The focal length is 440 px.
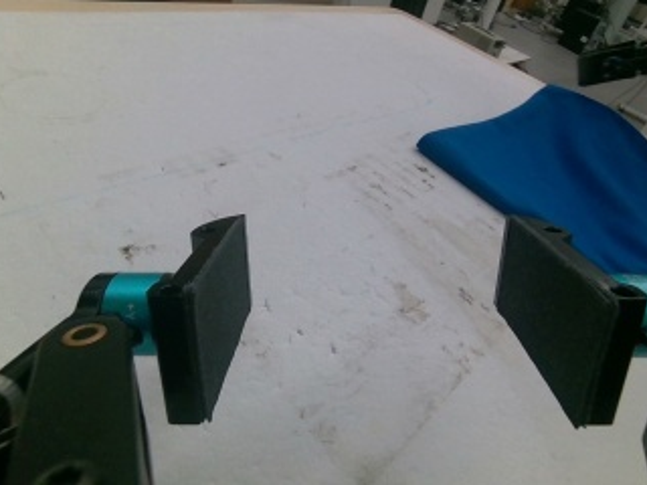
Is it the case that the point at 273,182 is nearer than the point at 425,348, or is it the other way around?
the point at 425,348

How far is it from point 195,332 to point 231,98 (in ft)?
0.790

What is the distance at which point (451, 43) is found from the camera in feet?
1.773

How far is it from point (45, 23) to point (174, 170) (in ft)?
0.602

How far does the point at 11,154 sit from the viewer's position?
197mm

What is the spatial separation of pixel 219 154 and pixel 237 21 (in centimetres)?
22.3

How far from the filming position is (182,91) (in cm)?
27.7

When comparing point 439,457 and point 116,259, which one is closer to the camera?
point 439,457

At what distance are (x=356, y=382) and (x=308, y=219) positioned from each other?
88mm

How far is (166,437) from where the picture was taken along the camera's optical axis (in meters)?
0.126

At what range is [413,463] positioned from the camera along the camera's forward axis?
0.137m

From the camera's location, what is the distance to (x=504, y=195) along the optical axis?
0.270 m

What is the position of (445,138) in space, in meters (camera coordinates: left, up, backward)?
(-0.082, 0.070, -0.292)

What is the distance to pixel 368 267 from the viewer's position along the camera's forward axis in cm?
19.9

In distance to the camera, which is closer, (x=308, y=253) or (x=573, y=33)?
(x=308, y=253)

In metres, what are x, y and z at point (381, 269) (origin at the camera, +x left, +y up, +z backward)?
(-0.026, -0.012, -0.200)

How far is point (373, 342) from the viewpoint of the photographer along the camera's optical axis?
0.554 ft
